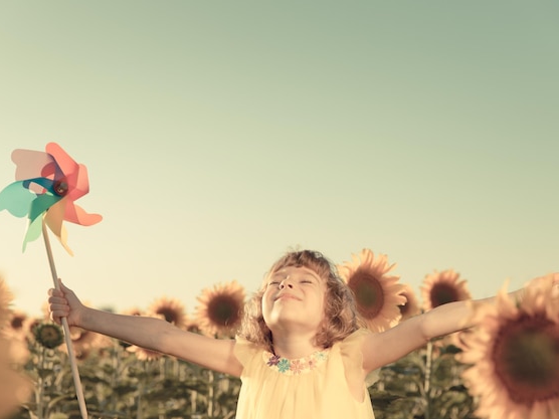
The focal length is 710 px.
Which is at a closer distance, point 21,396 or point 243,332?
point 21,396

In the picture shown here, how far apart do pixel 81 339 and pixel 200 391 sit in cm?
226

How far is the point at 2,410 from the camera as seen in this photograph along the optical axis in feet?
1.64

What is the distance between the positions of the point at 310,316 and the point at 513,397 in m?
1.53

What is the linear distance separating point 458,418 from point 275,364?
486cm

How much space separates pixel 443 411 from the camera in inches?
287

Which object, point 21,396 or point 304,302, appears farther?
point 304,302

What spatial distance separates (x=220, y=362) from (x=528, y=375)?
1.98 m

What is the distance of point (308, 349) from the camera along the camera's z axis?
338 centimetres

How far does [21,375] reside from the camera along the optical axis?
510 millimetres

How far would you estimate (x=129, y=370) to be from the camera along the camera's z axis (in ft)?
30.9

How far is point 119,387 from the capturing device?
8346 mm

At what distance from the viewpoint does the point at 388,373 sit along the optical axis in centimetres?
994

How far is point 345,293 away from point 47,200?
62.1 inches

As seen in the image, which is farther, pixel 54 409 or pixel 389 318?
pixel 54 409

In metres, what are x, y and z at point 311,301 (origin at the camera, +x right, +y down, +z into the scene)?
(0.15, 0.44, 3.36)

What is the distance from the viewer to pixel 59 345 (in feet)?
26.9

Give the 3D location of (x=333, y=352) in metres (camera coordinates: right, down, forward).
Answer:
(0.26, 0.68, 3.38)

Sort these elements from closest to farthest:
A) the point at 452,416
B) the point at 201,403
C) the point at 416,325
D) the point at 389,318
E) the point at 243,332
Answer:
the point at 416,325 < the point at 243,332 < the point at 389,318 < the point at 452,416 < the point at 201,403

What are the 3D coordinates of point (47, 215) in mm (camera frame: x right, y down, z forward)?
(-1116, 29, 3390)

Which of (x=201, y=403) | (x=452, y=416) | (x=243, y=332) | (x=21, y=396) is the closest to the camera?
(x=21, y=396)

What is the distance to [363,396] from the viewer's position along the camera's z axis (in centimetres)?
335

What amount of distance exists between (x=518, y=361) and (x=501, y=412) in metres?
0.14
